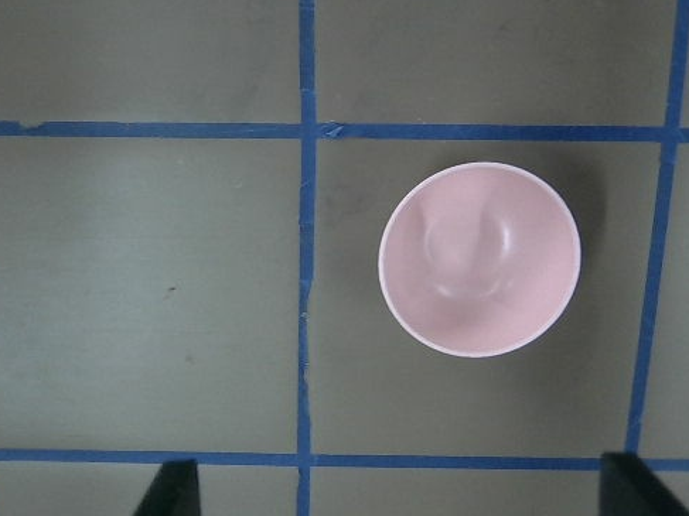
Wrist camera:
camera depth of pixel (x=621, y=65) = 41 cm.
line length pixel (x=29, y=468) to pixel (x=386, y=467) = 26 cm.
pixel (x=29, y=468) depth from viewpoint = 49 cm.
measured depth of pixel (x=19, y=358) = 47 cm.
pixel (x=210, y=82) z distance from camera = 42 cm.
